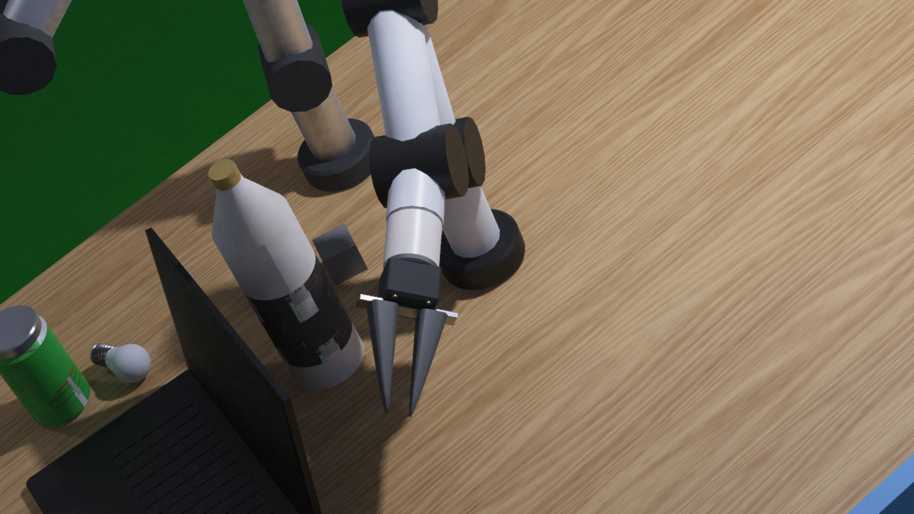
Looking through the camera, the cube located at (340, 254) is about 8 feet away.
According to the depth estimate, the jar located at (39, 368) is 7 feet from the camera.
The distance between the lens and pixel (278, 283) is 7 feet.
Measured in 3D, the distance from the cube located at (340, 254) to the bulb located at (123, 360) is 1 foot.
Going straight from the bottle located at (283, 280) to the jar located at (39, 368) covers 1 foot.
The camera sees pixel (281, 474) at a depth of 7 feet.
